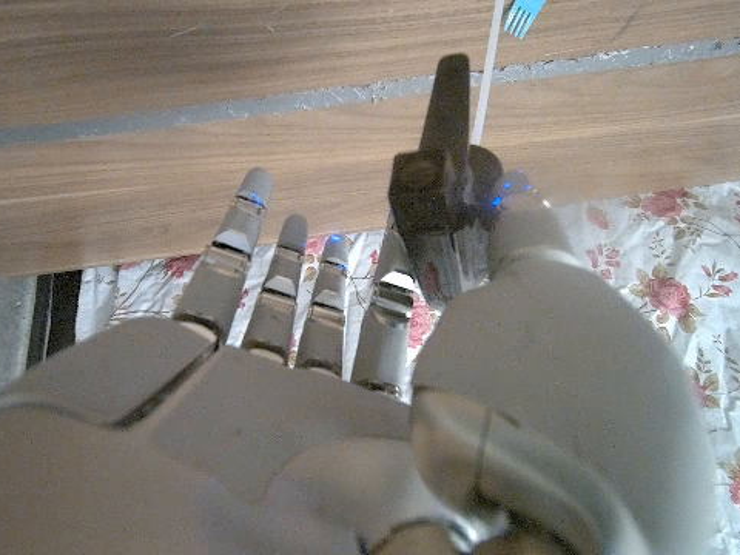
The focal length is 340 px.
Input: Compute the depth of pixel (339, 128) in camera coordinates. I need it in cm.
Output: 33.7cm
Input: does pixel (672, 247) sit closer to the lens than the black nozzle near (438, 170) does
(Y/N)
Output: N
Input: distance camera pixel (57, 53)
I need it in cm.
Output: 23.1cm
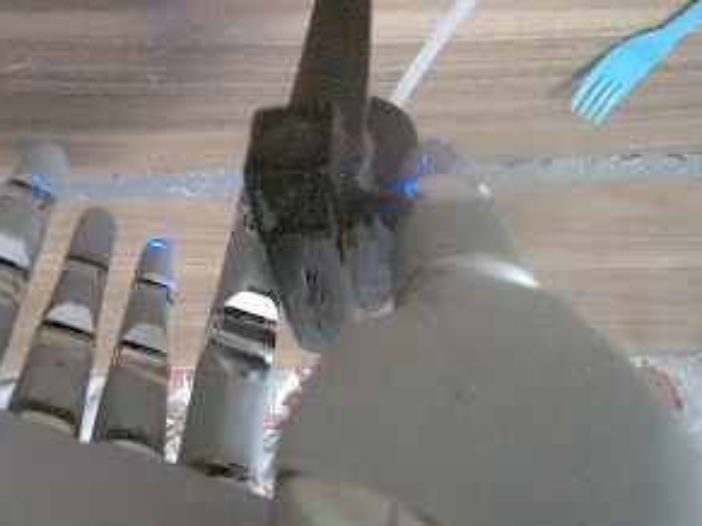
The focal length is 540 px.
Input: Compute the depth of pixel (6, 162) in camera coordinates. I need it in cm.
Output: 21.5cm
Input: does pixel (609, 37) sit closer to the lens than pixel (34, 10) does
(Y/N)
Output: N
Input: distance camera pixel (208, 22)
I need it in cm.
Output: 19.1cm
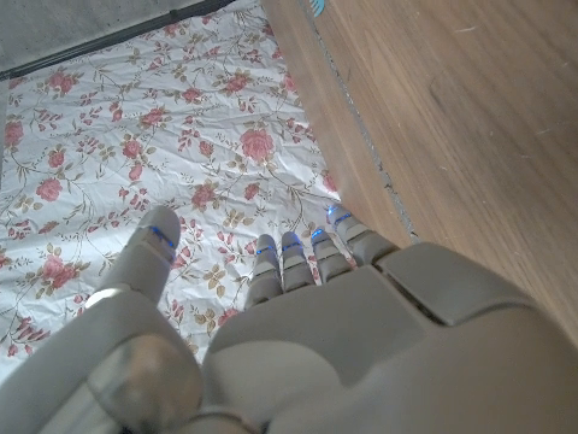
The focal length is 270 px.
Input: Compute the depth of pixel (411, 170) in camera coordinates. I need it in cm.
Output: 26.6cm
Input: does the floral curtain near (152, 145) sit closer to the lens than pixel (213, 297) does
(Y/N)
Output: N
Input: distance camera pixel (199, 31)
I need it in cm.
Output: 83.3cm
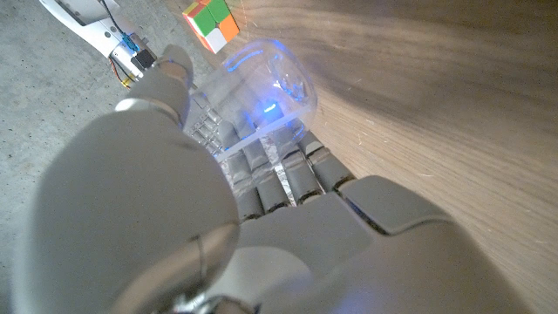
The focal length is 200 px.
Input: Compute the depth of the cube near (211, 22) in camera coordinates. I need it in cm.
Output: 25.6cm
Input: does pixel (70, 39) sit closer to the lens than pixel (381, 126) does
(Y/N)
Output: N
Input: distance camera pixel (382, 160)
I need it in cm.
Output: 21.6cm
